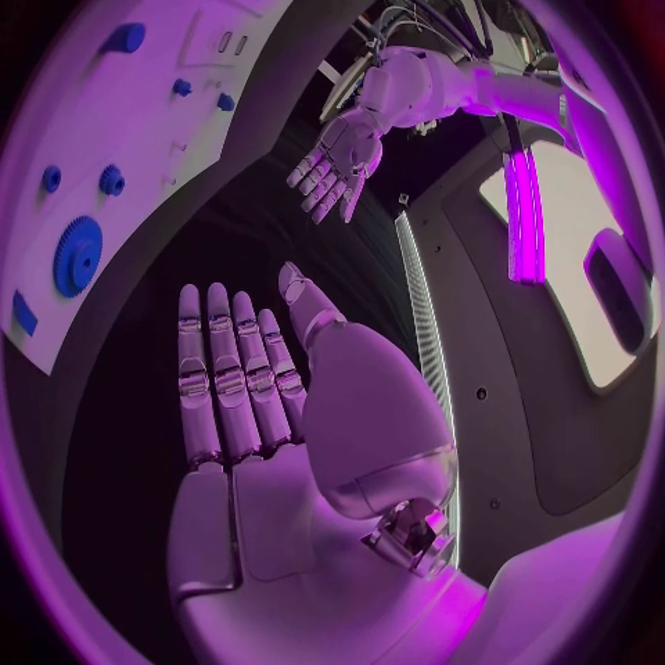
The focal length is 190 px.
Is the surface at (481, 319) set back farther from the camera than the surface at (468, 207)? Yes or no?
No.
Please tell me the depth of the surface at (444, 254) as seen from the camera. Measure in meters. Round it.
1.57 m.
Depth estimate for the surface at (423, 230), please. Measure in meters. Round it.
1.89 m.
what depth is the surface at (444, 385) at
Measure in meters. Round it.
1.17 m.
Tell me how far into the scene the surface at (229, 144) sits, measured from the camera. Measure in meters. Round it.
0.29 m.
